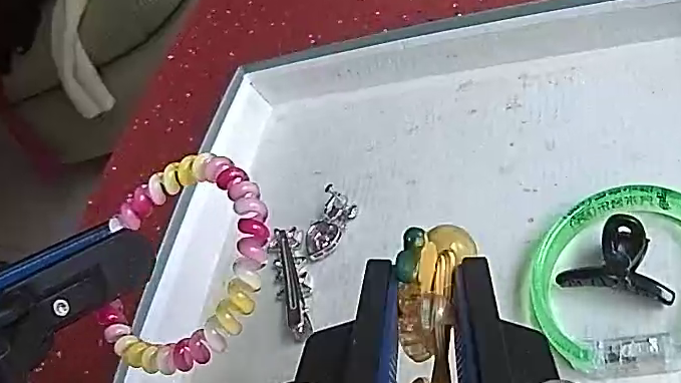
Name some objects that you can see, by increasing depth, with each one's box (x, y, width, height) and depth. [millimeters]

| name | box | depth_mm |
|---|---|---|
| black hair claw clip | [556, 214, 119, 92] | 209 |
| silver hair clip | [271, 183, 87, 158] | 286 |

